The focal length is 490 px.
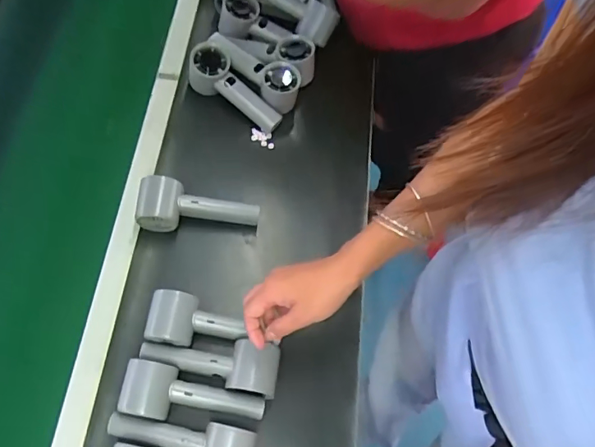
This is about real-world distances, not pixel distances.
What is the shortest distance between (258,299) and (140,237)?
0.228 metres

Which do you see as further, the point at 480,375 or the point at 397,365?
the point at 397,365

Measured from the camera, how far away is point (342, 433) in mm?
561

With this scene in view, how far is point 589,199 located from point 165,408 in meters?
0.459

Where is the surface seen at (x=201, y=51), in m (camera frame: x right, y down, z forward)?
(-0.139, -0.246, 0.699)

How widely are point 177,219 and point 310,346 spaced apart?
0.230m

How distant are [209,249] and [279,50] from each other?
318 millimetres

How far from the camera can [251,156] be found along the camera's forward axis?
739mm

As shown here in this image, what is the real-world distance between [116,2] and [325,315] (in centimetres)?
102.9

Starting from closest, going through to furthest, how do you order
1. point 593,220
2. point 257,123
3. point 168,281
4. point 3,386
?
point 593,220 < point 168,281 < point 257,123 < point 3,386

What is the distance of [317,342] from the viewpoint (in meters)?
0.568

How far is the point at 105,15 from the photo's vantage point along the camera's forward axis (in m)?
1.196

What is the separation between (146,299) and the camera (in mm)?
633

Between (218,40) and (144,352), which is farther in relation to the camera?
(218,40)

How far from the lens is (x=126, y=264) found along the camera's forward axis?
24.65 inches

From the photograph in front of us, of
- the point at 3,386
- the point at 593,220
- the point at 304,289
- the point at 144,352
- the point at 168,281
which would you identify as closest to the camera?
the point at 593,220

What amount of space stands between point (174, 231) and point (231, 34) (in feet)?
1.119

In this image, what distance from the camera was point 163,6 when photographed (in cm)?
117.1

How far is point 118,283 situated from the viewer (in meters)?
0.625

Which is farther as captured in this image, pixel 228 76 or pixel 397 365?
pixel 397 365

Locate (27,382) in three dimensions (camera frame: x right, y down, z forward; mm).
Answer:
(-488, 287, 857)

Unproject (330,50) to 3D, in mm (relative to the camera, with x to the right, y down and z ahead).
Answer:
(52, -284, 815)

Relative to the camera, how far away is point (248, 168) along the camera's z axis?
2.458ft
